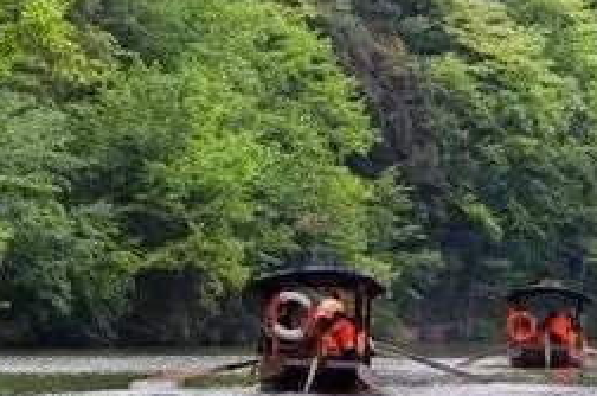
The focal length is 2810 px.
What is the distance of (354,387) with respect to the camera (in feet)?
201

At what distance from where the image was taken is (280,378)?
62266 mm

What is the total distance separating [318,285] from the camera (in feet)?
221

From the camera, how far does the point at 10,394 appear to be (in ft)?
199

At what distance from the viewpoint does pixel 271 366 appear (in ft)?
205

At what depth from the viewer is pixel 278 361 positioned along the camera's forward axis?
62146 mm

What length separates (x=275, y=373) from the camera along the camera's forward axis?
2455 inches

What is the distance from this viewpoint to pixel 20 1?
6299cm
